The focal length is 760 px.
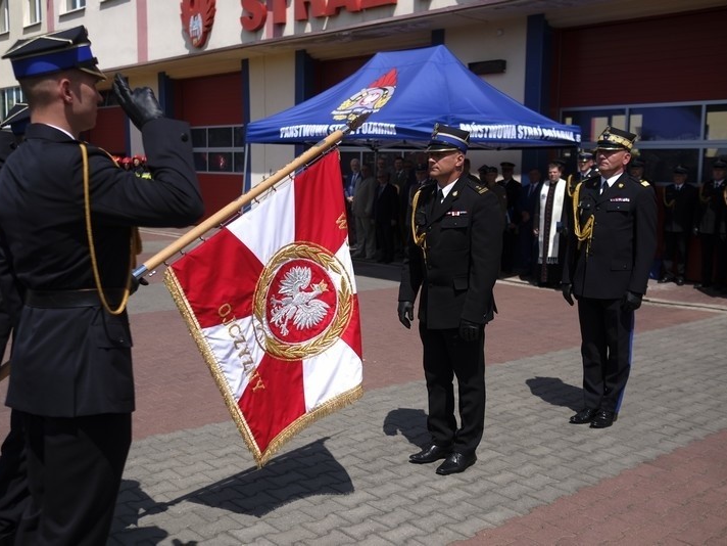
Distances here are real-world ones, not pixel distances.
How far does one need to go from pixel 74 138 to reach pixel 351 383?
6.98 ft

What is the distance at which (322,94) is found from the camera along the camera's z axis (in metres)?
12.7

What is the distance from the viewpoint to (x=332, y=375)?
406cm

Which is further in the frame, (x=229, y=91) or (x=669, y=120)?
(x=229, y=91)

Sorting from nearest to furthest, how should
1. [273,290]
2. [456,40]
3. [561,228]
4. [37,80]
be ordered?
[37,80], [273,290], [561,228], [456,40]

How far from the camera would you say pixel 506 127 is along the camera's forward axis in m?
10.4

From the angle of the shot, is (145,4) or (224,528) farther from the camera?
(145,4)

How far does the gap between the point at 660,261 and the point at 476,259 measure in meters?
8.75

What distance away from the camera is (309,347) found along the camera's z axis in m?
3.96

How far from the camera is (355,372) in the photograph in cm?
416

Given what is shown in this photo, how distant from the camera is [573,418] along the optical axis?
221 inches

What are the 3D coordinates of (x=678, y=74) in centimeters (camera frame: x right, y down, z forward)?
(491, -310, 1194)

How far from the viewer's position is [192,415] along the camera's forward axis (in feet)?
18.5

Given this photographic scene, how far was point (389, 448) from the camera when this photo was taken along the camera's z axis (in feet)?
16.5

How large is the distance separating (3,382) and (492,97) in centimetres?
790

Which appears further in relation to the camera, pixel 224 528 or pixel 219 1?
pixel 219 1

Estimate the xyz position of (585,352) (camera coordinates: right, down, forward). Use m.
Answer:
(1.66, 0.59, 5.71)

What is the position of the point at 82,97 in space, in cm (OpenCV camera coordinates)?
(-93, -58, 251)

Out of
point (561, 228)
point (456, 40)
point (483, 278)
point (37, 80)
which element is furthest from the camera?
point (456, 40)

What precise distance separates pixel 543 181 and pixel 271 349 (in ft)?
30.7

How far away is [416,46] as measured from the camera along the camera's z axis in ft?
50.6

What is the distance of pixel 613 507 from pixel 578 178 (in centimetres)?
777

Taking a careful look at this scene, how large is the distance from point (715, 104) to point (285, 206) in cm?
990
